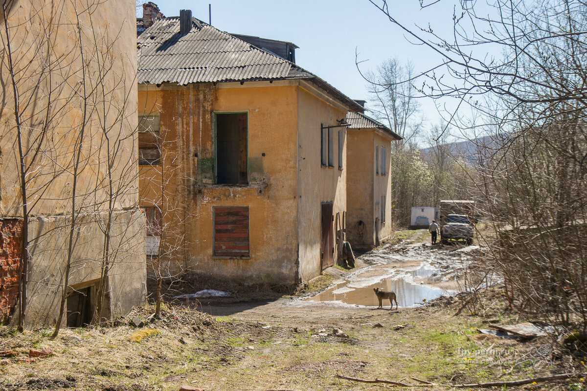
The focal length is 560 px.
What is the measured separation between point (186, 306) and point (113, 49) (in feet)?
22.2

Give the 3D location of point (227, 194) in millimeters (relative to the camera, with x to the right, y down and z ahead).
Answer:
(-1876, -21, 15953)

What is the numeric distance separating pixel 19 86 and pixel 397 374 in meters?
5.81

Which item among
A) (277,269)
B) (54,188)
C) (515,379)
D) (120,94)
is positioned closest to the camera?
(515,379)

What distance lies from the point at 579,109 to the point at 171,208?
13.1 m

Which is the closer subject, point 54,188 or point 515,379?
point 515,379

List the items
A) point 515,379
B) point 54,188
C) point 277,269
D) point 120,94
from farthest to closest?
point 277,269
point 120,94
point 54,188
point 515,379

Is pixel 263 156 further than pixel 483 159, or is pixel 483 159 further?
pixel 263 156

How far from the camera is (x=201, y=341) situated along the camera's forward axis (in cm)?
856

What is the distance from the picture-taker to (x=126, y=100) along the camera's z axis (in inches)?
372

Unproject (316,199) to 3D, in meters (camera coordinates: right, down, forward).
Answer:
(0.73, 0.13, 17.72)

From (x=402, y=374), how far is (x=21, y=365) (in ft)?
14.3

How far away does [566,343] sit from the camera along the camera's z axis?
661 cm

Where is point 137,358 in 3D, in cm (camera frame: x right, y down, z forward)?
(-189, 198, 683)

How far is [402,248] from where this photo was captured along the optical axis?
91.8 ft

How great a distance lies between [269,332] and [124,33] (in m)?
5.72

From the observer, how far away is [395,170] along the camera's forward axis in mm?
45781

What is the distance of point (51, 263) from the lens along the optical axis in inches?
286

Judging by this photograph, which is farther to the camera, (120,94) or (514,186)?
(120,94)

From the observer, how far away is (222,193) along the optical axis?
15977mm

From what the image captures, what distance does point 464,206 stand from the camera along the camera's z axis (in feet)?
39.3

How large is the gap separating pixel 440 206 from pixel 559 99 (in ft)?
85.1

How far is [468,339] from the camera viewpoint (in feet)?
27.1
